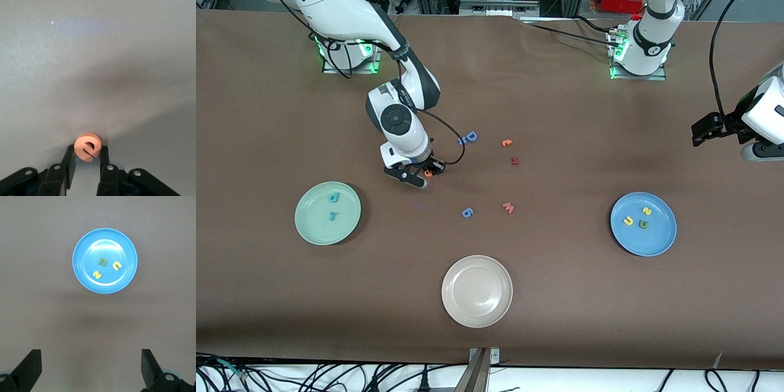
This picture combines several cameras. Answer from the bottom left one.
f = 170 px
State the lateral offset of the blue plate near (x=84, y=276) with respect to the gripper tips. Report lengths in mm. Tell me briefly.
Just about 48 millimeters left.

What's the approach-axis offset to the blue plate near (x=84, y=276) from the fingertips in mm? Tell me briefly.
378 millimeters along the approach axis.

Up-down offset from the TCP line to the blue plate near (x=84, y=276), per the wrist camera in mm? Answer in a sentence.
The blue plate near (x=84, y=276) is 69 millimeters up.

